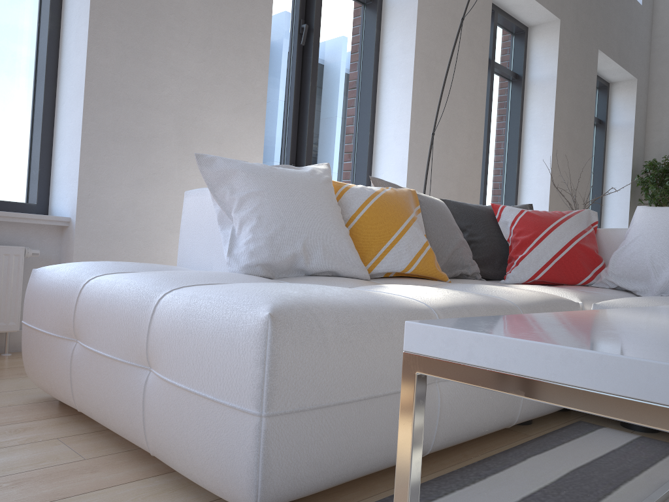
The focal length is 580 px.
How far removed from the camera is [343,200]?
7.20 feet

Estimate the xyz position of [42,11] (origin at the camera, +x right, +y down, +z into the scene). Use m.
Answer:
(-1.42, -1.16, 2.82)

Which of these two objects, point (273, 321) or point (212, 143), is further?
point (212, 143)

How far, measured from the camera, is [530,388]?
1.72 feet

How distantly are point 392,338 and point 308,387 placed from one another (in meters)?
0.25

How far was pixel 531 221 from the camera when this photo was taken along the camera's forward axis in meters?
2.72

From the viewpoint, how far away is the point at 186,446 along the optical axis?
1.13 meters

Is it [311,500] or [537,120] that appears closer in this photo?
[311,500]

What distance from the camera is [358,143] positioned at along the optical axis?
14.6 ft

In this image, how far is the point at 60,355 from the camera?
62.9 inches

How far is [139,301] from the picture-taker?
1328 mm

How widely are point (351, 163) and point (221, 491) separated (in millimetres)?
3555

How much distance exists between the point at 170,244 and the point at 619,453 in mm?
2121

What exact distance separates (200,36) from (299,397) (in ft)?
7.94

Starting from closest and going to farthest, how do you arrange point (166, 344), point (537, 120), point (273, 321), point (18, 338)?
point (273, 321), point (166, 344), point (18, 338), point (537, 120)

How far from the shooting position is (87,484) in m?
1.21

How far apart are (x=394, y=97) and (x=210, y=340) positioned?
3.53 m

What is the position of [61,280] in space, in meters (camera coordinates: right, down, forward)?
(-0.79, 0.08, 1.67)

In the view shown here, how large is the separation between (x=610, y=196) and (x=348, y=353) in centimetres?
747

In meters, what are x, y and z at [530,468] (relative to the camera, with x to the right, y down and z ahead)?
(0.49, 0.54, 1.44)

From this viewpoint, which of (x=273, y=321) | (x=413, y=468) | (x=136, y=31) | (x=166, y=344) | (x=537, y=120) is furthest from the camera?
(x=537, y=120)

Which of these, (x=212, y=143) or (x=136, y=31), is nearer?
(x=136, y=31)

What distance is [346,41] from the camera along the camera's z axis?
4334mm
